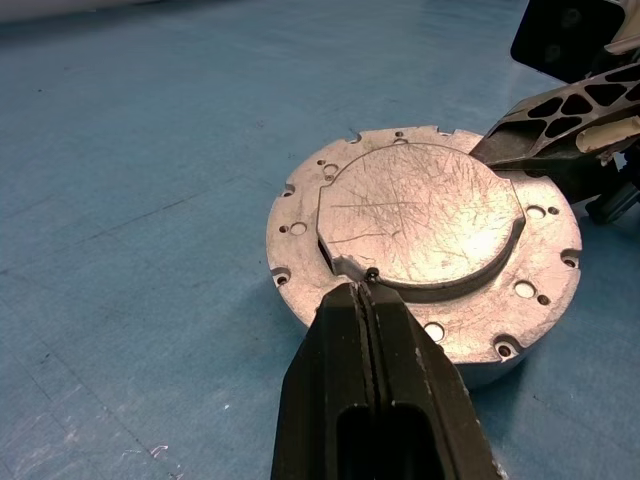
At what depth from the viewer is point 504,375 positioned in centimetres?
12.7

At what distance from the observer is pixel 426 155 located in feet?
0.43

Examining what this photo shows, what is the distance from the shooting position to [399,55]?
14.43 inches

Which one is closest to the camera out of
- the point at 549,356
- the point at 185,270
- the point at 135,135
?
the point at 549,356

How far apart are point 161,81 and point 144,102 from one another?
3.9 cm

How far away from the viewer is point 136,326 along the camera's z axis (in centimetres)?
14.4

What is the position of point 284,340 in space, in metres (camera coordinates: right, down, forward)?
(-0.012, 0.034, 0.141)

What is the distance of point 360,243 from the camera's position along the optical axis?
0.369 ft

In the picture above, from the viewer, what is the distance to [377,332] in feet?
0.25

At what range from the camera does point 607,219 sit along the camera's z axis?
169 millimetres

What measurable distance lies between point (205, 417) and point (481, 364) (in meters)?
0.08

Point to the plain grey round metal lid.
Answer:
(420, 215)

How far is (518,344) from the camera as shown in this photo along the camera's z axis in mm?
96

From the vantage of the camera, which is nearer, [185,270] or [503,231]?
[503,231]

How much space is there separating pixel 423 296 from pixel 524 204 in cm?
4.7

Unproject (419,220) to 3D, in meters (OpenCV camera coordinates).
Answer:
(0.030, -0.008, 0.115)

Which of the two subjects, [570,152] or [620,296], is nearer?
[570,152]

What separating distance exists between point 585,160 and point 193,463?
0.15m
